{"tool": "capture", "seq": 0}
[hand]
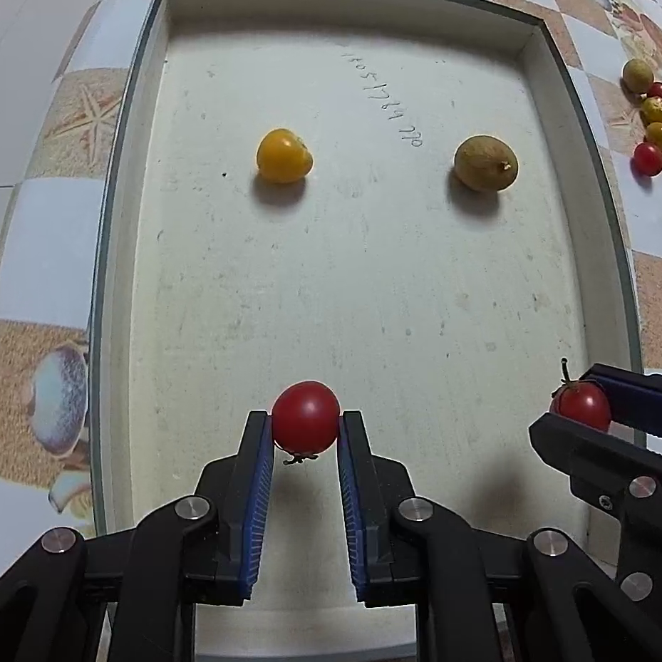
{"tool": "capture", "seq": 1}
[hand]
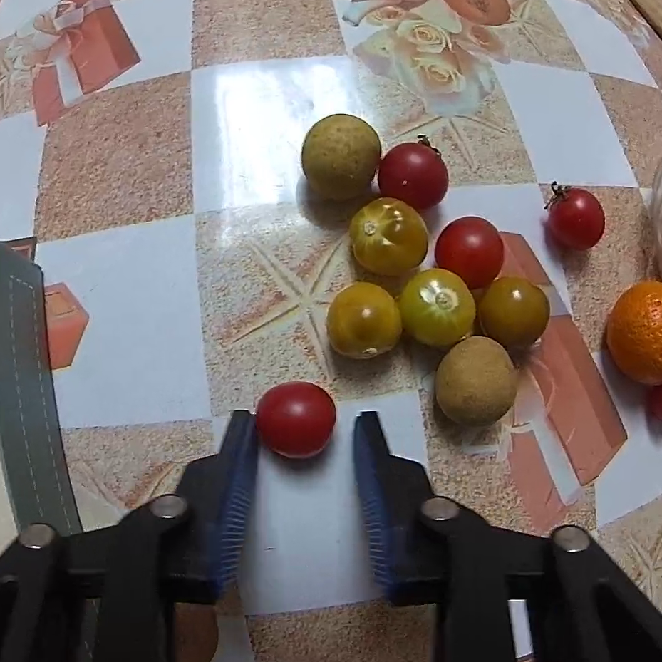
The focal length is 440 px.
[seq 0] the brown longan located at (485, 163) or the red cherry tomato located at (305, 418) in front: the red cherry tomato
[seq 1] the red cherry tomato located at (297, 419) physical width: 22 mm
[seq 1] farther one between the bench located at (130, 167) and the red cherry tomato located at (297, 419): the bench
